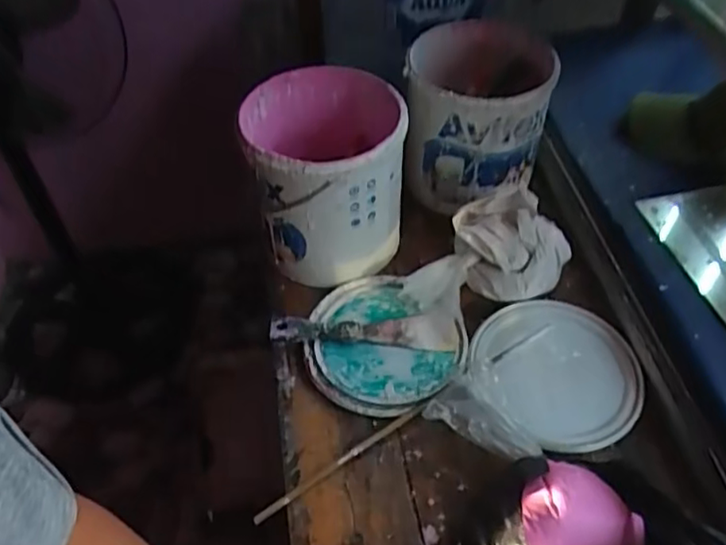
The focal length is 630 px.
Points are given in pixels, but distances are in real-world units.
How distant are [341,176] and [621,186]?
42.6 cm

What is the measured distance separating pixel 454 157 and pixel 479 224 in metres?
0.12

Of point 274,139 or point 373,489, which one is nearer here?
point 373,489

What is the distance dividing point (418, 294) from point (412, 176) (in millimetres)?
194

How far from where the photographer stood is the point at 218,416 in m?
1.41

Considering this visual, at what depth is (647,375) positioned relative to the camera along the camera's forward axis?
654mm

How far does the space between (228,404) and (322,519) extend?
0.84 metres

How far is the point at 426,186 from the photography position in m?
0.84

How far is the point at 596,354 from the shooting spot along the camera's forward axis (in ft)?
2.28

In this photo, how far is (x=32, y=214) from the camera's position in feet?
4.25

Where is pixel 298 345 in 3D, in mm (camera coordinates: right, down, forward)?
(-72, 80, 691)

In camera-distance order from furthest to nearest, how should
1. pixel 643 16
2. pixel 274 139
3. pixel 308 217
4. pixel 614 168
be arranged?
pixel 643 16 > pixel 614 168 > pixel 274 139 > pixel 308 217

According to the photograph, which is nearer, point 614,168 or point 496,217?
point 496,217

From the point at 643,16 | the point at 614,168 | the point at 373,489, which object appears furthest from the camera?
the point at 643,16

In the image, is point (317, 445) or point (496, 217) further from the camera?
point (496, 217)

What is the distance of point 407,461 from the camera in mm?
629

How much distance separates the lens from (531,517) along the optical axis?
51.9 centimetres

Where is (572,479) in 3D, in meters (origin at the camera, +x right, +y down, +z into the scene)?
(0.177, 0.175, 0.530)

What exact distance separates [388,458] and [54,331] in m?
1.35

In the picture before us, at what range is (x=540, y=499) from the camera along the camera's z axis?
521 millimetres

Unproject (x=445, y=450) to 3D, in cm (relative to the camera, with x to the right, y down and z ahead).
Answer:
(8.2, 17.7, 62.2)

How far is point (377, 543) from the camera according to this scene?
57.1 centimetres

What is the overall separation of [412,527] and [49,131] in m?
0.96
